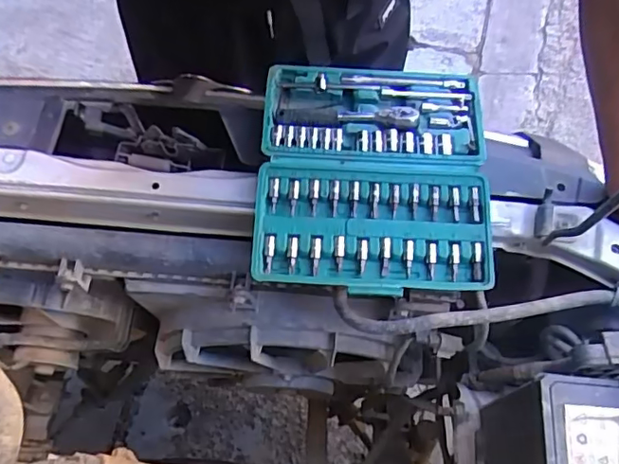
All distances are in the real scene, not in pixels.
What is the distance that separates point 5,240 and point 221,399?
2.979ft

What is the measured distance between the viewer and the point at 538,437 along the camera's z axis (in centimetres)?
45.9

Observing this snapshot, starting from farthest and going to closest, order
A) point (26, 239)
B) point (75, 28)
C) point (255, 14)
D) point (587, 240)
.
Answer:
point (75, 28) → point (255, 14) → point (26, 239) → point (587, 240)

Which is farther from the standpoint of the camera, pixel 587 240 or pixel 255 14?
pixel 255 14

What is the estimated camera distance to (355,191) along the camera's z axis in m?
0.556

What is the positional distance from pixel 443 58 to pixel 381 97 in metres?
1.305

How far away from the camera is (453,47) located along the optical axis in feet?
5.922

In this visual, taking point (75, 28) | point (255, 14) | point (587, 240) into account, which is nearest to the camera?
point (587, 240)

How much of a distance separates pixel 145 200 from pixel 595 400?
457mm

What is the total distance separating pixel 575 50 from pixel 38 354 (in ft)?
5.905

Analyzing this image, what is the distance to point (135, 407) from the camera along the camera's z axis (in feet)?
4.544

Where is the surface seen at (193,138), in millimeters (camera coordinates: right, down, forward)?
(-125, -101, 610)

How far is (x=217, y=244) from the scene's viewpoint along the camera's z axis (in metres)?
0.574

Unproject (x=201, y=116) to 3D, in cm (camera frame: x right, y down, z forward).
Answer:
(-11.7, -12.5, 60.9)

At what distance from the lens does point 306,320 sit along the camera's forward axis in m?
0.595

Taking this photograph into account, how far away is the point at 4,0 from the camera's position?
2.112m

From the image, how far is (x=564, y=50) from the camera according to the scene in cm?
178.1

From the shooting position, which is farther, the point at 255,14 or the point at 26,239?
the point at 255,14

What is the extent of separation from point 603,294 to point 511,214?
116 mm

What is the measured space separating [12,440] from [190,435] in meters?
0.811

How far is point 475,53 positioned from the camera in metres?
1.794

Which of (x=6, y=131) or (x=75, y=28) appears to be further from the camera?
(x=75, y=28)

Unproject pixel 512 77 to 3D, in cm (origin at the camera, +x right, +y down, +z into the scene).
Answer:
(65.4, -50.0, 176.2)
